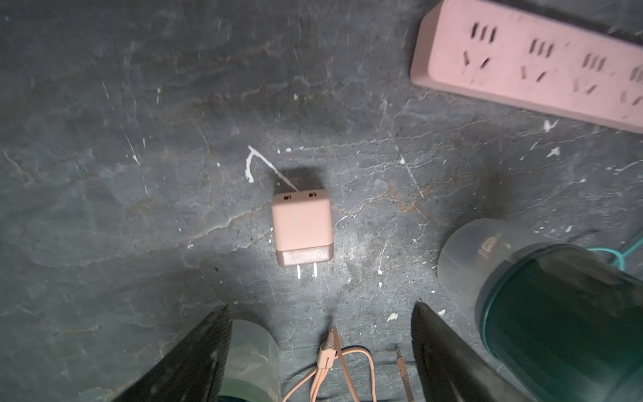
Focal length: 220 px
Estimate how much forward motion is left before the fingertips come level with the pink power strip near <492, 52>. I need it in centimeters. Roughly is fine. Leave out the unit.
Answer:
10
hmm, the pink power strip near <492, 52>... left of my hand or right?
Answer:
right
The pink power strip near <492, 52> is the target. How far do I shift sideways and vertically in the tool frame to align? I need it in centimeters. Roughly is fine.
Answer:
11 right, 10 up
